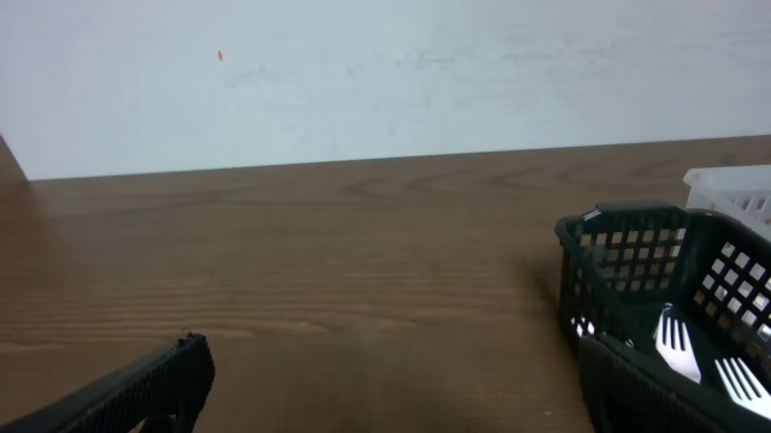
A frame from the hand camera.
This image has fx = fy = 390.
How far does the hand need to go straight ahead to be even with the dark basket near (x=657, y=256)?
approx. 187 mm
How far does the hand need to go straight ahead to be even with the white basket near (x=724, y=181)?
approx. 247 mm
How far does the hand need to go straight ahead to be even with the fork near (x=748, y=395)?
approx. 103 mm
Horizontal alignment with the white basket near (x=724, y=181) requires moving which way, left or right?
right
sideways move needed to align with the fork near (x=748, y=395)?
right by 231 mm
How far do you have to raise or lower the gripper, in its own frame, to point straight at the fork near (x=748, y=395)?
down by 140 mm
